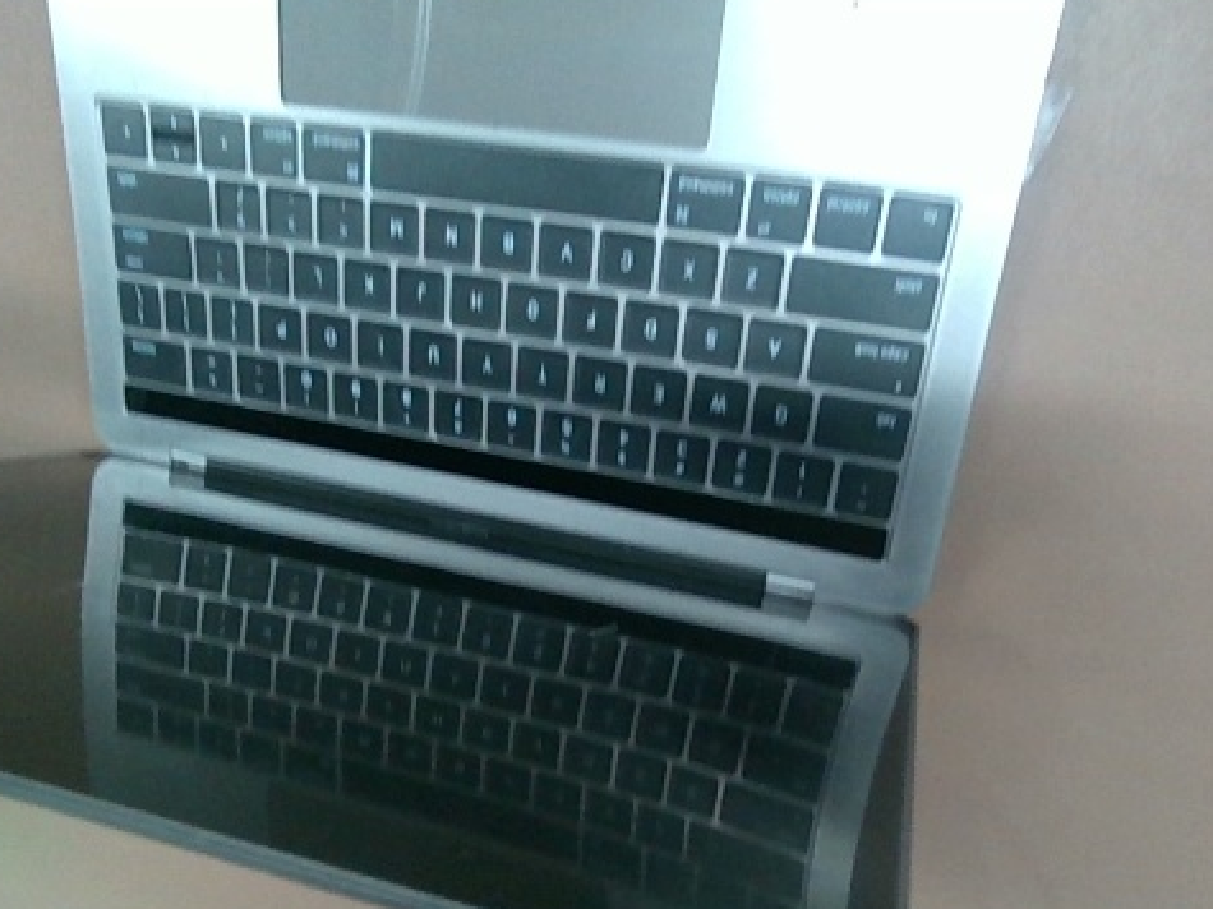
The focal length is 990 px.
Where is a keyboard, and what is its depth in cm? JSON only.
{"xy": [665, 338], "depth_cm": 29.0}
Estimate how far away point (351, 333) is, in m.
0.318
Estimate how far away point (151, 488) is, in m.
0.345
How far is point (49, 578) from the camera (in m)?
0.252
